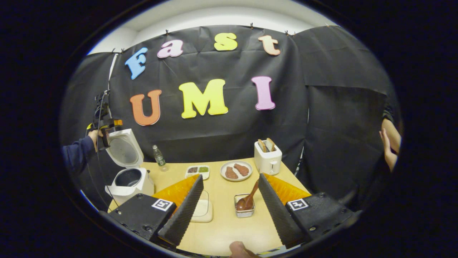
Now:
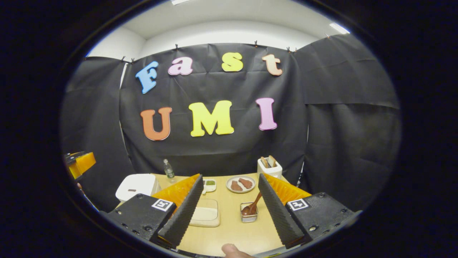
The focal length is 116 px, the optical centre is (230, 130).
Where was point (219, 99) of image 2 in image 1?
[211, 77]
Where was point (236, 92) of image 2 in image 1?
[230, 71]
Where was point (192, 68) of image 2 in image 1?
[183, 49]
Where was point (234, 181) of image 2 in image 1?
[228, 167]
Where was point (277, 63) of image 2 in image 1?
[274, 44]
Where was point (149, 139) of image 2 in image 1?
[139, 125]
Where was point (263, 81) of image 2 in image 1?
[259, 59]
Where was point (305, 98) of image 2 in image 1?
[305, 79]
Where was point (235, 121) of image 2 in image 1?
[229, 100]
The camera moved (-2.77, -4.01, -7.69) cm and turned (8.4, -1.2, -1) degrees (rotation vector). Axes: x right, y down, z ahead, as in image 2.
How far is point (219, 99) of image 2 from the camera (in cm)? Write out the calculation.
In image 1: (211, 77)
Lens distortion: too large to triangulate
Depth ≈ 93.6 cm
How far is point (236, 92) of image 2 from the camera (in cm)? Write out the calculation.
In image 1: (230, 71)
Lens distortion: too large to triangulate
Depth ≈ 95.5 cm
